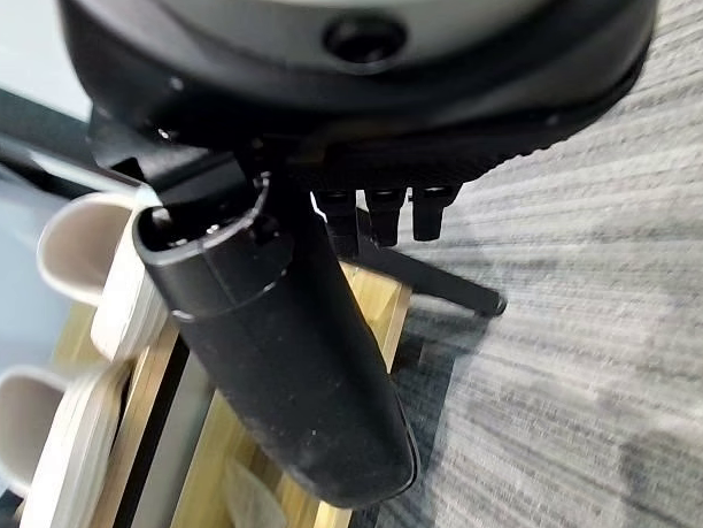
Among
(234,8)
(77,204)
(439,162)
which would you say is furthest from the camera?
(77,204)

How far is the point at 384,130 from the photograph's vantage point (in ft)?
0.171

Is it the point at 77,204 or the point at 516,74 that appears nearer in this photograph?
the point at 516,74

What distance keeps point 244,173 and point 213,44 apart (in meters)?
0.018

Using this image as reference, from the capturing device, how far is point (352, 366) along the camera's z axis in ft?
0.238

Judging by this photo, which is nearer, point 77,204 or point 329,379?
point 329,379

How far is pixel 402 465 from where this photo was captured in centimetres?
8.8

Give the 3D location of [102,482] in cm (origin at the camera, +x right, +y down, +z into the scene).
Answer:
(-14.1, 12.4, 19.2)

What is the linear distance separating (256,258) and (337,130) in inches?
0.93

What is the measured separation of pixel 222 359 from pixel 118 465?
0.205 metres

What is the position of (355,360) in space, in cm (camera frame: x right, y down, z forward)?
(0.1, 2.0, 7.3)

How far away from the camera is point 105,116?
2.07 inches

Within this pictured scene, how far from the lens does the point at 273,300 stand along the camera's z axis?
61mm

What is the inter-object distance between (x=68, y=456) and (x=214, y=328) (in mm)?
191

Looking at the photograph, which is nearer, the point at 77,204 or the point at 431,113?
the point at 431,113

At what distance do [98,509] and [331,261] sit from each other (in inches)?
9.21

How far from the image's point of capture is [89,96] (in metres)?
0.050

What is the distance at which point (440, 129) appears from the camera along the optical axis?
0.052m

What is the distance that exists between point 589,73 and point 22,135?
0.786 ft

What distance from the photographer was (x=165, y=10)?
3.9cm

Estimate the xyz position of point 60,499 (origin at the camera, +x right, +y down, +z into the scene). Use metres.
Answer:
(-0.151, 0.123, 0.174)

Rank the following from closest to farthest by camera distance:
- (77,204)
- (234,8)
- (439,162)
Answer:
1. (234,8)
2. (439,162)
3. (77,204)

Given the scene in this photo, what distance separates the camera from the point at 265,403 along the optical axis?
0.224 feet
